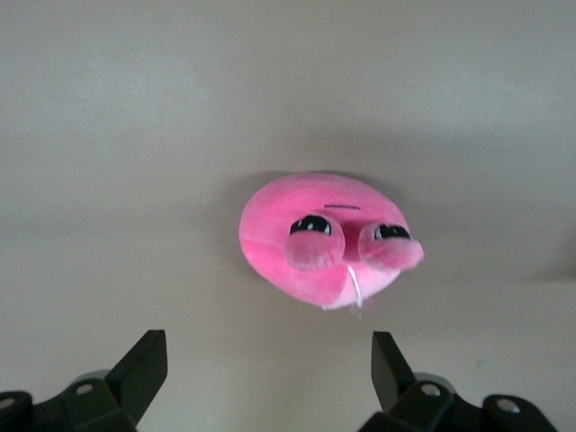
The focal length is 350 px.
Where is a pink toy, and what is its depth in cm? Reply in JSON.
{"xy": [322, 236], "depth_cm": 27.8}
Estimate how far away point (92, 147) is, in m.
0.416
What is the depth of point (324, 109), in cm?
42.1
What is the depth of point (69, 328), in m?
0.482
